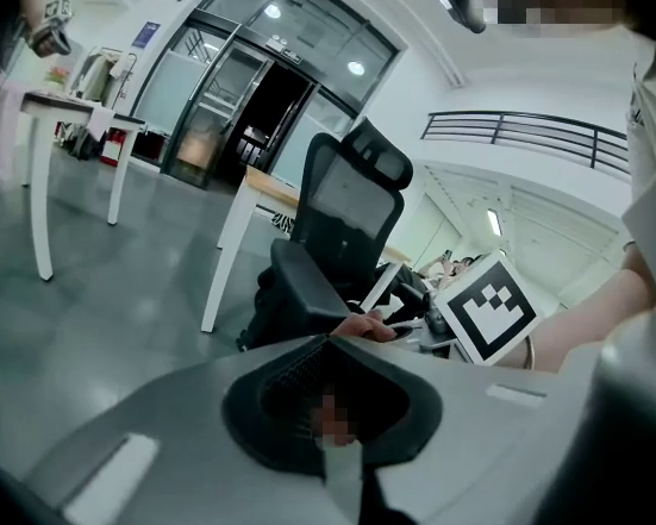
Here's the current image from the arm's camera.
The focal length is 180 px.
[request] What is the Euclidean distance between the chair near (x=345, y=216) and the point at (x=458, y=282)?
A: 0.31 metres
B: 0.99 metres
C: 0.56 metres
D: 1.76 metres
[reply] C: 0.56 metres
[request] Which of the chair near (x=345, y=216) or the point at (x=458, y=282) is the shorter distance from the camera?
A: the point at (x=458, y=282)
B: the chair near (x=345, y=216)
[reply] A: the point at (x=458, y=282)
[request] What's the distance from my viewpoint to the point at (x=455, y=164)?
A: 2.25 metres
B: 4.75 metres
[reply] A: 2.25 metres
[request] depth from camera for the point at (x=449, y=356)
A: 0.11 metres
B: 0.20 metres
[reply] A: 0.11 metres
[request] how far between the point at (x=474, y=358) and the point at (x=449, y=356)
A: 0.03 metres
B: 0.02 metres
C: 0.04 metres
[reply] B: 0.02 metres
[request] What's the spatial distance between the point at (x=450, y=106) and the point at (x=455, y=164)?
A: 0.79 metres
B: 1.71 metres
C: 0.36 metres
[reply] B: 1.71 metres
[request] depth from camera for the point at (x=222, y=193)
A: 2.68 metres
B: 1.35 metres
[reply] A: 2.68 metres
